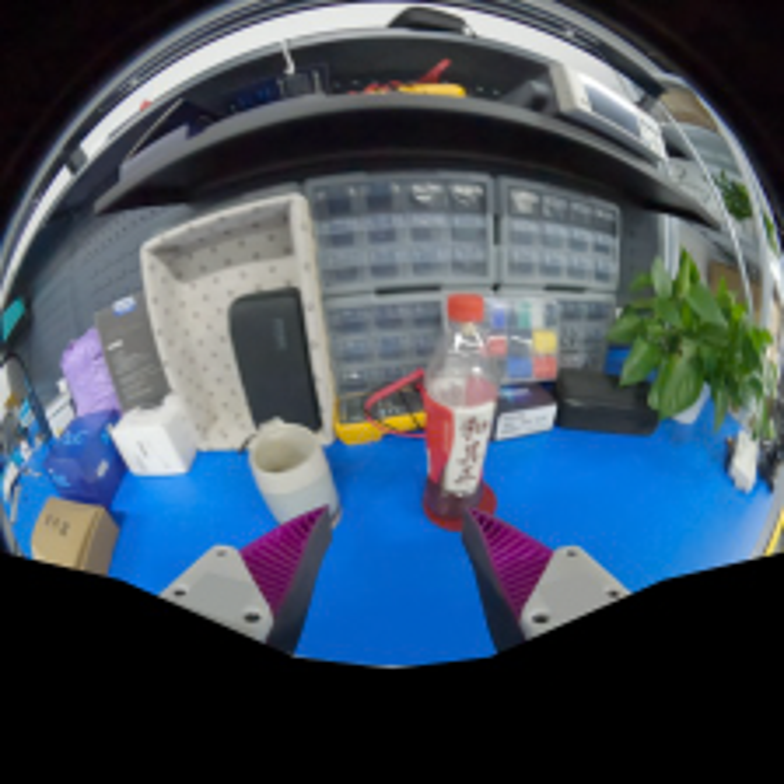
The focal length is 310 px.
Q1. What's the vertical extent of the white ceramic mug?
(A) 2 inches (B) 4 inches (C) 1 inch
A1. B

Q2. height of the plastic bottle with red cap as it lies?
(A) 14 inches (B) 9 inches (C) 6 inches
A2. B

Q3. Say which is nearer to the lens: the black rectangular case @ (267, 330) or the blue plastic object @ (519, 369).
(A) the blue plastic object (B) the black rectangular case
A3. B

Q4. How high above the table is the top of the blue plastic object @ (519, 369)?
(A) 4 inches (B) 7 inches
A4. A

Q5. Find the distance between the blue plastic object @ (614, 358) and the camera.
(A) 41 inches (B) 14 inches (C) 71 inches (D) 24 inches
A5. D

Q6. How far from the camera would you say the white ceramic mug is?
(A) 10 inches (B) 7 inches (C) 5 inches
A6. A

